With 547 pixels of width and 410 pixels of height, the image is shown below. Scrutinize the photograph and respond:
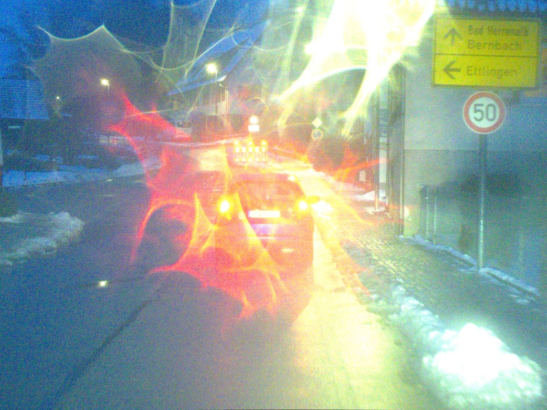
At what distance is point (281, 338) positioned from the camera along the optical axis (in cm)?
1097

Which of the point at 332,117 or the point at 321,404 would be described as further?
the point at 332,117

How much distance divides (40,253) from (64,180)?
116 feet

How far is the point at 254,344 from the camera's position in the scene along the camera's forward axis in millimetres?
10586

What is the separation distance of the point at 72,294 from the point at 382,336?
5194 mm

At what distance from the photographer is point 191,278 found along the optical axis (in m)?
17.3

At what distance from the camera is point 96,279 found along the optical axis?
16.8 m

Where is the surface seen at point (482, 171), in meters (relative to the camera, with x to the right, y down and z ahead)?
(2.92, -0.47, 16.29)

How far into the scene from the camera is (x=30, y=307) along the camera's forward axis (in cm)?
1342

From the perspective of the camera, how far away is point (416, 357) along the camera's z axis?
32.3ft

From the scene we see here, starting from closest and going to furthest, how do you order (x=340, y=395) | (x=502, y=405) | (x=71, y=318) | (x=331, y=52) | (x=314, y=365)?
(x=502, y=405)
(x=340, y=395)
(x=314, y=365)
(x=71, y=318)
(x=331, y=52)

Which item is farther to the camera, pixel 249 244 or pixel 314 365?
pixel 249 244

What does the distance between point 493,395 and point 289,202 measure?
11240 mm

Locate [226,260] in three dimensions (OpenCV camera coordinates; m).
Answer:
(-0.76, 0.89, 18.96)

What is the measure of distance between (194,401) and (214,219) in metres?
11.0

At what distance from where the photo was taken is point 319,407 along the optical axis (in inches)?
305

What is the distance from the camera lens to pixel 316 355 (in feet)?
31.9

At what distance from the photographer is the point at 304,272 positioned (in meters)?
18.6

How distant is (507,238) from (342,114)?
54.8 meters

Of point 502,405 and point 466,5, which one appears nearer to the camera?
point 502,405

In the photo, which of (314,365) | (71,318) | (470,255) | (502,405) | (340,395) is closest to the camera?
(502,405)

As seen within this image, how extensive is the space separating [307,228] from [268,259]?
798 millimetres

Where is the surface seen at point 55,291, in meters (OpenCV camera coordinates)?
(-2.77, 1.09, 14.92)
